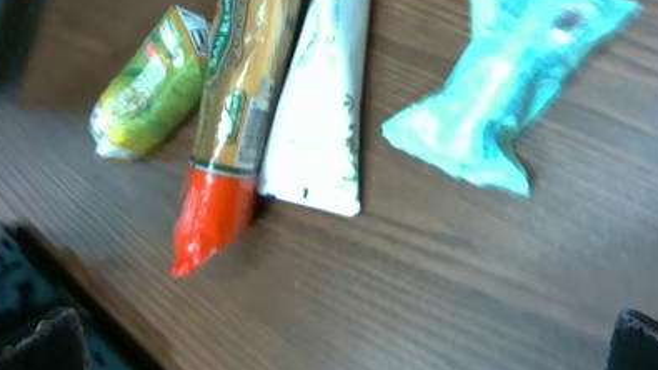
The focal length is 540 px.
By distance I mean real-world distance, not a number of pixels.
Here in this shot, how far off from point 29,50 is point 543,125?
1.727ft

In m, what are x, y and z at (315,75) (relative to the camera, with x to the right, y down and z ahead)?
(-0.008, -0.067, 0.325)

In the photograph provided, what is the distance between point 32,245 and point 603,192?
49.4cm

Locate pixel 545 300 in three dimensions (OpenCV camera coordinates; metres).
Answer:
(0.113, 0.060, 0.283)

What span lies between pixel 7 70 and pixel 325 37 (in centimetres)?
41.0

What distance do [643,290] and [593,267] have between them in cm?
2.4

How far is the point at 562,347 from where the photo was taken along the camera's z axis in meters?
0.278

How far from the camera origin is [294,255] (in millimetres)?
371

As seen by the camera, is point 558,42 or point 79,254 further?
point 79,254

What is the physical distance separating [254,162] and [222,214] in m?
0.037

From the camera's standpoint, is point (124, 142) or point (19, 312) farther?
point (19, 312)

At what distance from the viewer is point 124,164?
47.2cm

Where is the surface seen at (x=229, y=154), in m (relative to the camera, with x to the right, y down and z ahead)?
(-0.061, -0.019, 0.331)

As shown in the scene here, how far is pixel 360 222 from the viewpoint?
1.130ft

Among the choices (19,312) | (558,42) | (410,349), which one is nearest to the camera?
(558,42)

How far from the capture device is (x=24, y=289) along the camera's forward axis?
48.7cm

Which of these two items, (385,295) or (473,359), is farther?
(385,295)

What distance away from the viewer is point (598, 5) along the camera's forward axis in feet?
0.843

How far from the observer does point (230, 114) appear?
13.05 inches

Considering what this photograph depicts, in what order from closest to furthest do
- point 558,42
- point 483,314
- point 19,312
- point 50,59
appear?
point 558,42 < point 483,314 < point 19,312 < point 50,59

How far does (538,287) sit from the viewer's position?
0.935 ft

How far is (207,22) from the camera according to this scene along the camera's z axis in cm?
39.5

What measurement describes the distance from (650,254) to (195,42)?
0.309 meters
